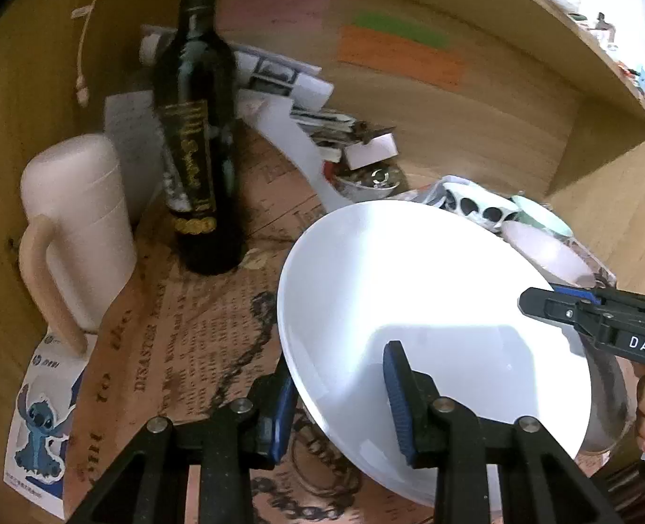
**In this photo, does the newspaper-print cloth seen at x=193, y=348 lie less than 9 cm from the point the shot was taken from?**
No.

